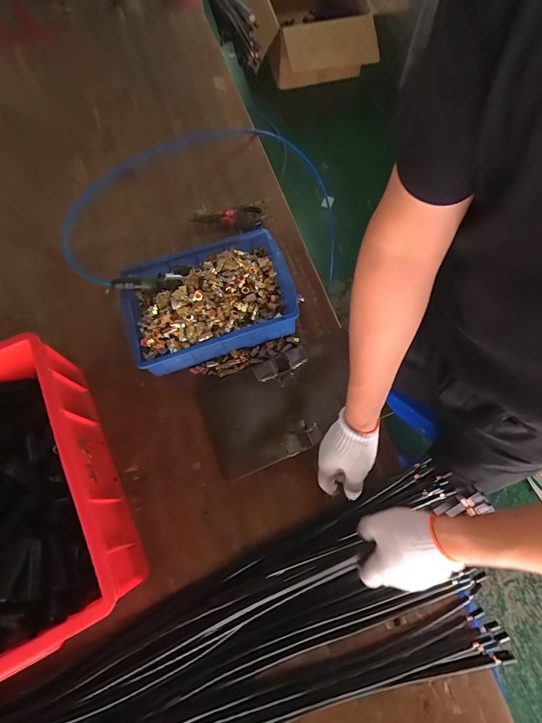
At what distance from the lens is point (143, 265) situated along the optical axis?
656mm

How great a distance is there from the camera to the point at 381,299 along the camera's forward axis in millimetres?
407

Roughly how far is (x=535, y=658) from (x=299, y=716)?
111.9 centimetres

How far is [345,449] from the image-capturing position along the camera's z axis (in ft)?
1.647

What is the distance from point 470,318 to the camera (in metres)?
0.398

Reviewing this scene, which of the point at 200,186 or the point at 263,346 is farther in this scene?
the point at 200,186

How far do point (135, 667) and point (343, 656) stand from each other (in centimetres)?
28.8

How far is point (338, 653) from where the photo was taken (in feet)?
1.678

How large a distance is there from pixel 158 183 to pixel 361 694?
976mm

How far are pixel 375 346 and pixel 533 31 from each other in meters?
0.295

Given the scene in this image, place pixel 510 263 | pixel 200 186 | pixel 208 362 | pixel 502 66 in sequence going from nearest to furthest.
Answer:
1. pixel 502 66
2. pixel 510 263
3. pixel 208 362
4. pixel 200 186

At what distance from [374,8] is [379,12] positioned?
1.23 inches

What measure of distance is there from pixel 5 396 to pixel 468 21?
737 millimetres

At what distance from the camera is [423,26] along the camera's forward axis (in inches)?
69.14

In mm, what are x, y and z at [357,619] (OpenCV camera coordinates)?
(125, 371, 514)

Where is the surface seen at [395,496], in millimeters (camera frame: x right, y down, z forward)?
(196, 213, 563)

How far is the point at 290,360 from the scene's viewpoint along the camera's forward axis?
2.142 feet

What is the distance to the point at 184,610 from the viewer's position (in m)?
0.510

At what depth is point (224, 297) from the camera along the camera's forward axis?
24.31 inches

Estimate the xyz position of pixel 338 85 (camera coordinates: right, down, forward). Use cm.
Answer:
(39.6, -161.8, 208.5)

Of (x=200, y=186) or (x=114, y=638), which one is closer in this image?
(x=114, y=638)

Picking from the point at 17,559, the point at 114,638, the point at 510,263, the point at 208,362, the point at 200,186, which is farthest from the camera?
the point at 200,186

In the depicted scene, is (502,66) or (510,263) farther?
(510,263)
